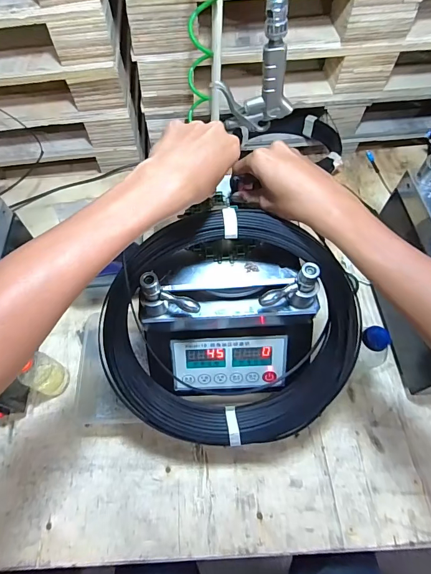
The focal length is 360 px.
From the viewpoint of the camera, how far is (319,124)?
0.898 metres

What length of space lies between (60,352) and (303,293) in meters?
0.469

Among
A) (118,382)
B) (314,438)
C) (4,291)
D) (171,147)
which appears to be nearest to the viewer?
(4,291)

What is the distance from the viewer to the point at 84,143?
969mm

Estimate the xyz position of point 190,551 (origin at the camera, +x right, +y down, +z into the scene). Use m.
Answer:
(-0.038, 0.361, 0.539)

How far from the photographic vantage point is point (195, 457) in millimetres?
589

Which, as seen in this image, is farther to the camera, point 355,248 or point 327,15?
point 327,15

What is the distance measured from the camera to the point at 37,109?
795 mm

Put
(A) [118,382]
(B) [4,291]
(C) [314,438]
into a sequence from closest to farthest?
(B) [4,291], (A) [118,382], (C) [314,438]

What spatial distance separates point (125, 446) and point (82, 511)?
0.329 feet

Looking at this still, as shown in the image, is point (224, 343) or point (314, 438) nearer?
point (224, 343)

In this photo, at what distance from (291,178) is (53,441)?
55.3 cm

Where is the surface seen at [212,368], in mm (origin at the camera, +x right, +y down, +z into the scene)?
(-6, 109, 508)

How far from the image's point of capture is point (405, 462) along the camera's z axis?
0.593 m

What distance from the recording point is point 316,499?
1.868 feet

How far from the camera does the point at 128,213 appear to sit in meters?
0.275

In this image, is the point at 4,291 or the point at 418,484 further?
the point at 418,484

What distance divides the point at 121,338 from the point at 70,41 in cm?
63.6

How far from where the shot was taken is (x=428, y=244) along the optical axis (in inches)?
20.52

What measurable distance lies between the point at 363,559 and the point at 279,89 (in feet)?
2.436

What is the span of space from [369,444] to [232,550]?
25.3 cm

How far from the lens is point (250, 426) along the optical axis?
50.1 centimetres

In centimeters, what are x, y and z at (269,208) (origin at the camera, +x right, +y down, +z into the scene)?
(5.8, -8.8, 39.1)
